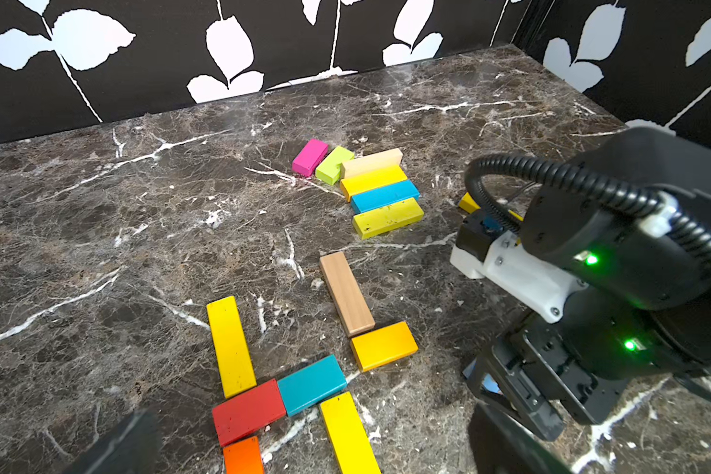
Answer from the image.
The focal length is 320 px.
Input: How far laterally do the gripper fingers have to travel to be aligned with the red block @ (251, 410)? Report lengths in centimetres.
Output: left by 5.0
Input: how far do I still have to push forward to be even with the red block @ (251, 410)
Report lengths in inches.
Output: 4.9
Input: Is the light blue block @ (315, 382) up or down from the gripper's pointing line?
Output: down
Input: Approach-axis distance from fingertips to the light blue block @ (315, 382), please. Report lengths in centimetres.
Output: 14.5
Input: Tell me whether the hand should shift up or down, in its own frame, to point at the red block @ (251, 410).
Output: down
